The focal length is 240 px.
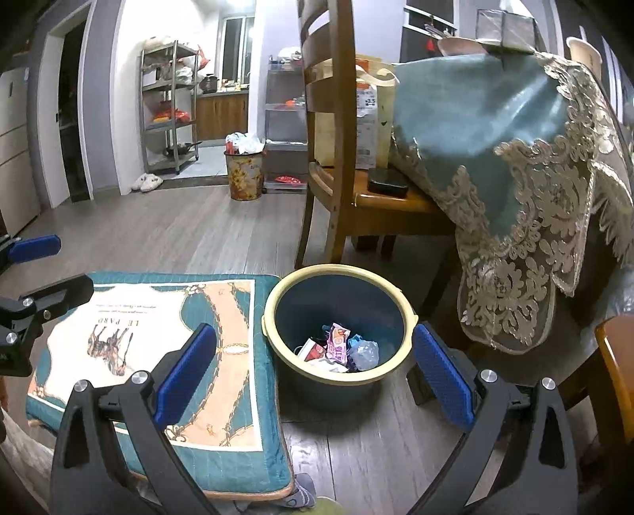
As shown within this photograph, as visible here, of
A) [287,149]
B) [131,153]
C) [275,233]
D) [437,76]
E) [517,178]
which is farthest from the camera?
[131,153]

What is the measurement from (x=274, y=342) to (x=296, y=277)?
157 millimetres

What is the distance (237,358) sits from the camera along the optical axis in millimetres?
349

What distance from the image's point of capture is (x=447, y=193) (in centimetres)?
39.4

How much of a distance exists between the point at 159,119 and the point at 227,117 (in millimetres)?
1399

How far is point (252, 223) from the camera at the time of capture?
1.189 meters

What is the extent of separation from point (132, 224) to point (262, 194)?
85.0cm

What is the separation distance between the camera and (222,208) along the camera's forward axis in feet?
4.315

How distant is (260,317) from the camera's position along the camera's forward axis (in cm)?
42.0

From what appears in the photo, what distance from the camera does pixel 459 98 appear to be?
29.9 centimetres

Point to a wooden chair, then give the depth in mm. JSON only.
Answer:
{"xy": [357, 190], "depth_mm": 462}

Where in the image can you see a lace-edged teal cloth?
(495, 138)

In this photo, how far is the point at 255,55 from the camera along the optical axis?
3.592 feet

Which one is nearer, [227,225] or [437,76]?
[437,76]

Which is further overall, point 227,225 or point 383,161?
point 227,225

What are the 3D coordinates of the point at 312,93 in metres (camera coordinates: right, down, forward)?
(-0.004, -0.368, 0.450)

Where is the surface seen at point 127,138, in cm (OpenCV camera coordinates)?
(-154.6, -100.1, 137.9)

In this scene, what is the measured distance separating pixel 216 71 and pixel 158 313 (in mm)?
3943

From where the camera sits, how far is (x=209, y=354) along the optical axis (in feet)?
0.326
